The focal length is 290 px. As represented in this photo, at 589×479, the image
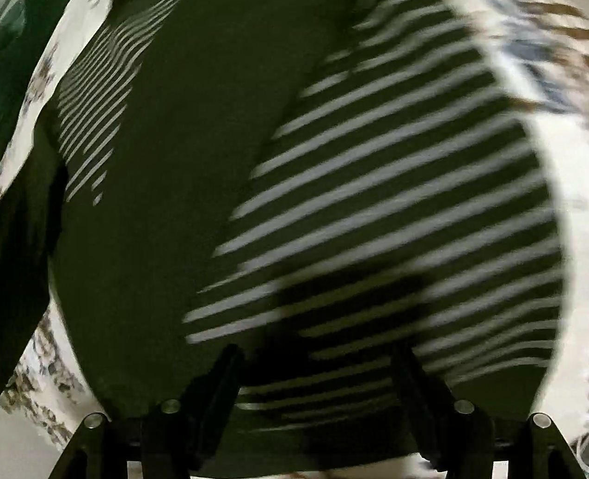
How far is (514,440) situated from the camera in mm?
50

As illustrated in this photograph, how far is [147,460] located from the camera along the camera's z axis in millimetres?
47

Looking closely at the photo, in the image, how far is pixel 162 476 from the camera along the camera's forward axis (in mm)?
42

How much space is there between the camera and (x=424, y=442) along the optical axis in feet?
0.20

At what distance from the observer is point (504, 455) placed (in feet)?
0.16
